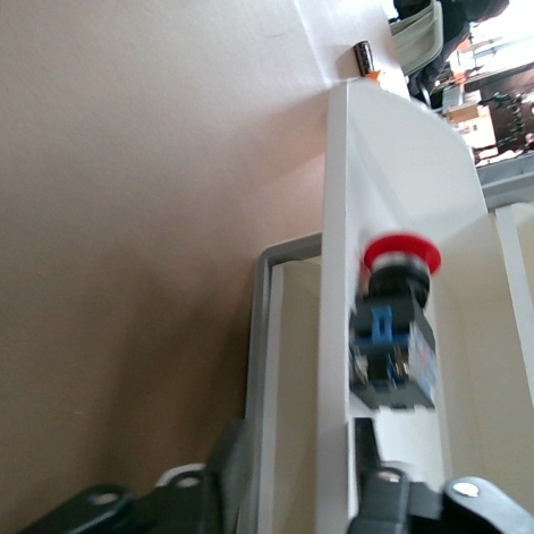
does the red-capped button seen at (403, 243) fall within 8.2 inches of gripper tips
Yes
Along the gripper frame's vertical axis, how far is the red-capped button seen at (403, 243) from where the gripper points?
2.9 inches up
